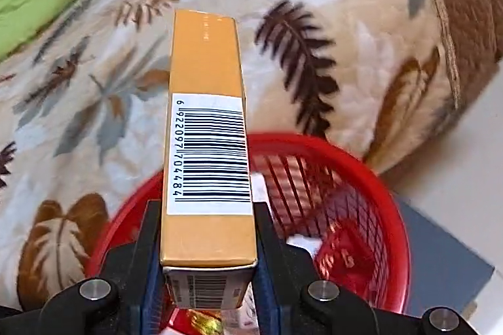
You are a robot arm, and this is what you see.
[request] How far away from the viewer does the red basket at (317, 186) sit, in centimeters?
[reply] 26.2
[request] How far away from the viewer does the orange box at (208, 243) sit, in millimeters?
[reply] 103
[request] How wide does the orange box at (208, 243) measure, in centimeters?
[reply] 2.5
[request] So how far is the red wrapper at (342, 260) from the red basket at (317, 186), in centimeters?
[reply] 5.4
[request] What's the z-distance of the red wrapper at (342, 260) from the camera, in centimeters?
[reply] 24.2
